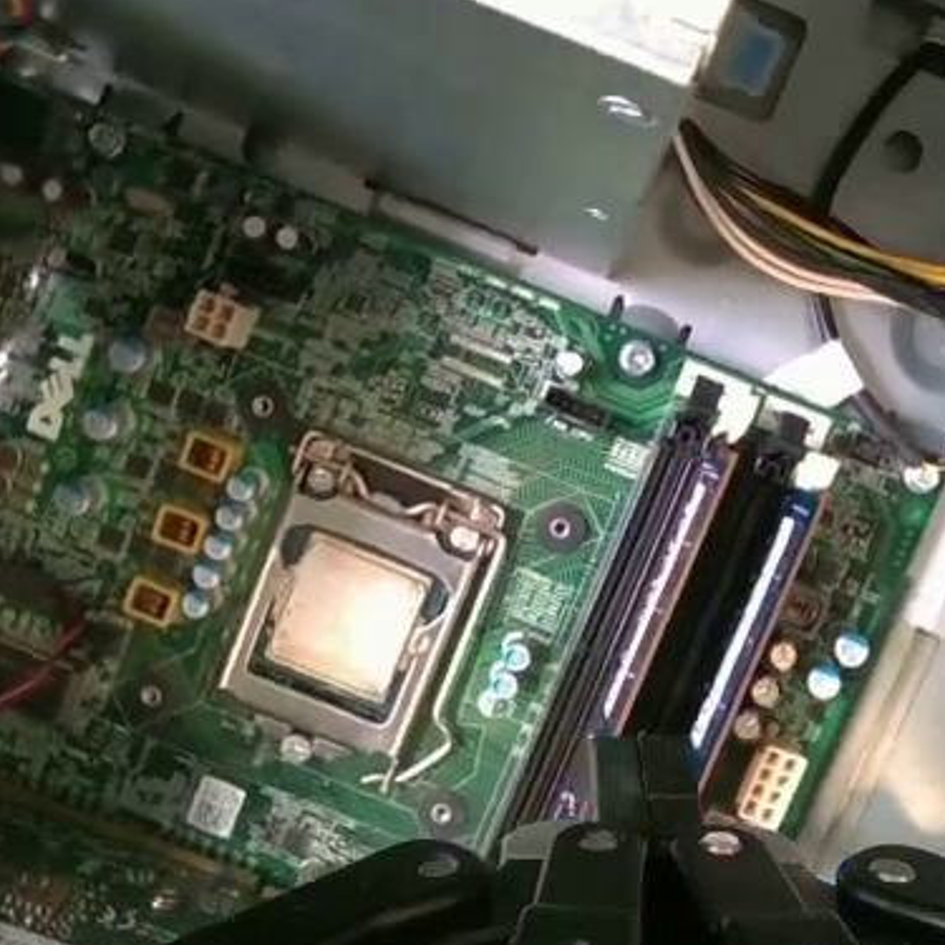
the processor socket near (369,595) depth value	23.2 centimetres
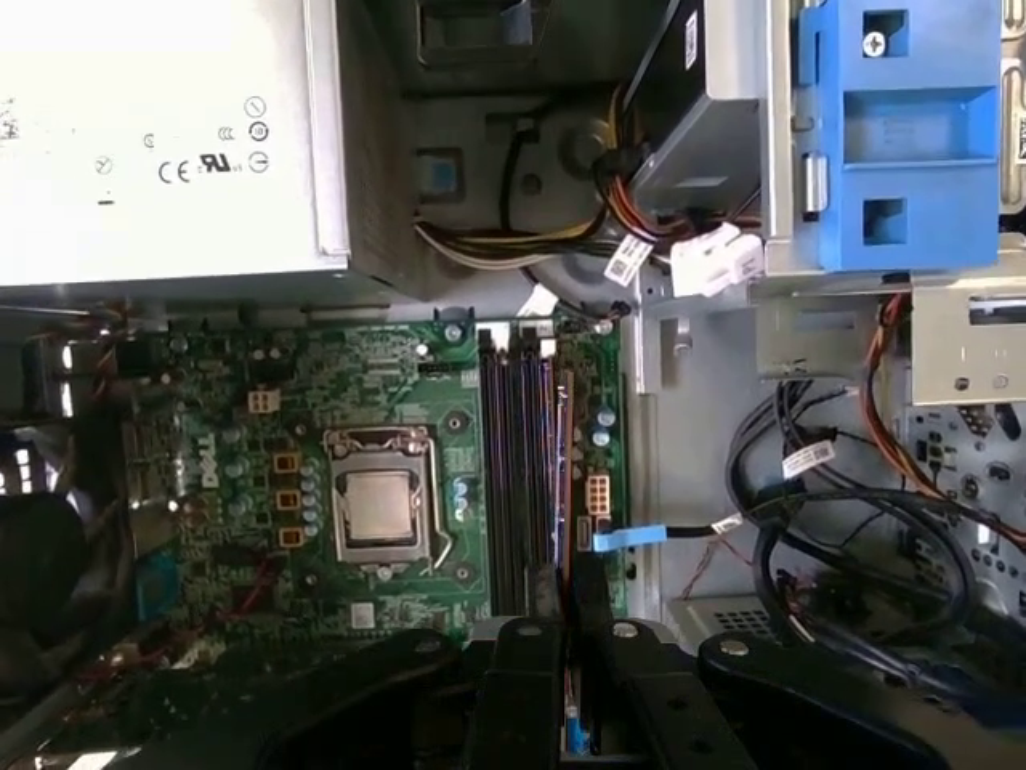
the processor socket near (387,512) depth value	30.7 centimetres
